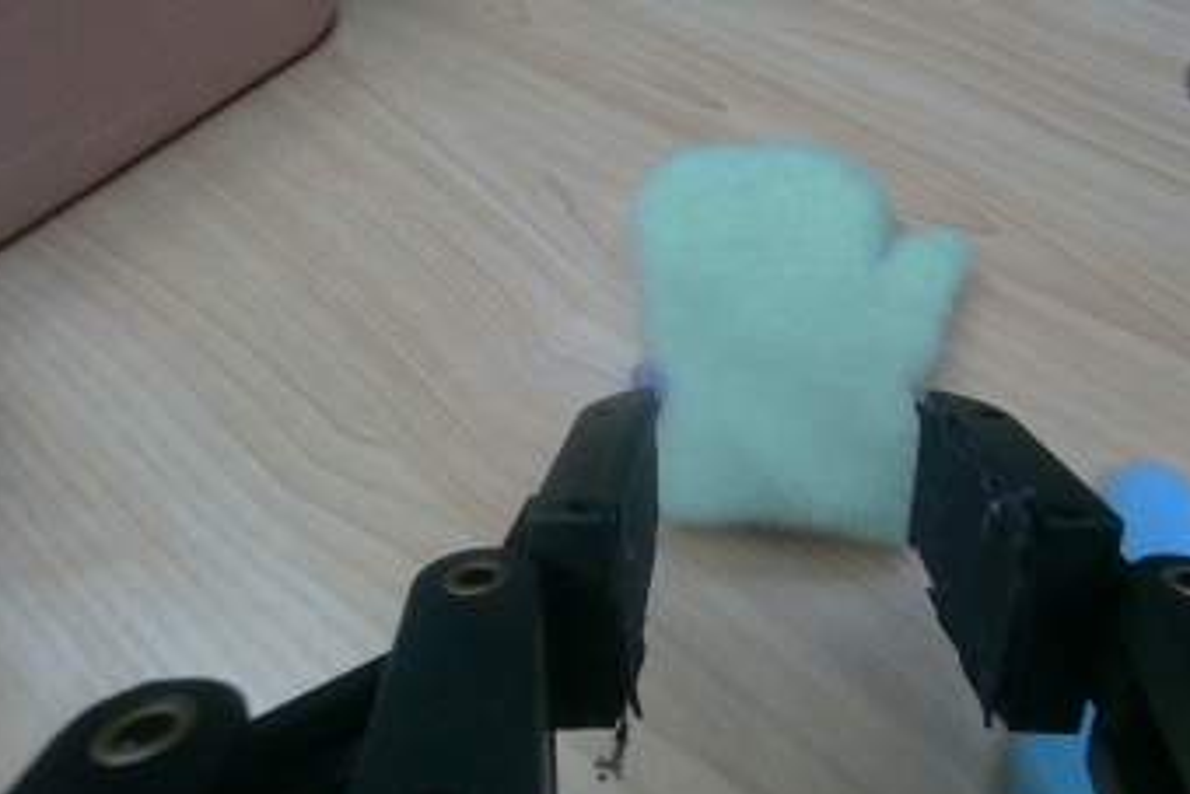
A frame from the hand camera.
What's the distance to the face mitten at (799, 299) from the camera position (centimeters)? Somewhere near 18.5 cm.
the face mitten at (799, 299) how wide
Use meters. Just about 0.071 m.
